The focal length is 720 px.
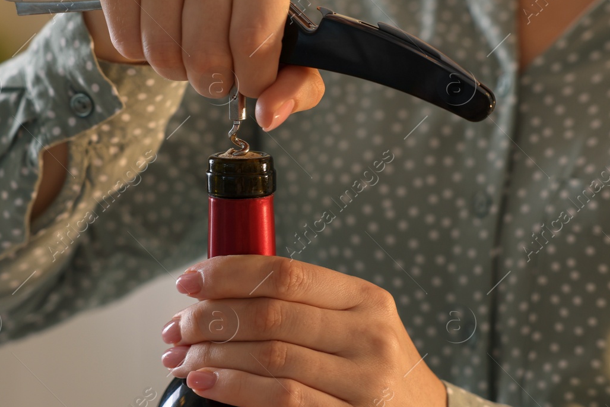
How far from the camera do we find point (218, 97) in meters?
0.36

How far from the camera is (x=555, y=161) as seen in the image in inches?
23.9

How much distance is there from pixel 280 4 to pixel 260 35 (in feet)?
0.06

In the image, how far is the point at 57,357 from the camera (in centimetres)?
156

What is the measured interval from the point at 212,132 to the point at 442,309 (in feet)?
0.91

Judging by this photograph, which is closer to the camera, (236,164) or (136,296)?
(236,164)

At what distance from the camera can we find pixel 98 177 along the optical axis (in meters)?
0.56

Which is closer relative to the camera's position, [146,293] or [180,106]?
[180,106]

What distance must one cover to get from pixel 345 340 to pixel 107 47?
243mm

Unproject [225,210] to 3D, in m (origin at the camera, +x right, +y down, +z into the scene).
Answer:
(-0.04, 0.00, 0.35)

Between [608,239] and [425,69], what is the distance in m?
0.34

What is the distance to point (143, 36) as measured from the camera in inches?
14.2

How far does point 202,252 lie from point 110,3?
0.44 m

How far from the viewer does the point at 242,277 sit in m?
0.36

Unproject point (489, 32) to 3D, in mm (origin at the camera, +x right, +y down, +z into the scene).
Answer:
(166, -153, 642)

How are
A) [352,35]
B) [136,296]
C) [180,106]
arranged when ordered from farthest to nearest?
[136,296]
[180,106]
[352,35]

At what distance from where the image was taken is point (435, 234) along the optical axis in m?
0.65

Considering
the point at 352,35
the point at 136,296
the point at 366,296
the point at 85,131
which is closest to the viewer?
the point at 352,35

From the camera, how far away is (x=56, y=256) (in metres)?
0.63

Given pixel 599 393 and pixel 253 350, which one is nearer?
pixel 253 350

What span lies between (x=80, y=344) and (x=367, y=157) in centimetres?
107

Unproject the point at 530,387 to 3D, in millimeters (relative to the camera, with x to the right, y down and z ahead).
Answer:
(195, 158, 616)

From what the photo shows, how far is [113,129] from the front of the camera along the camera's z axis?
532 millimetres
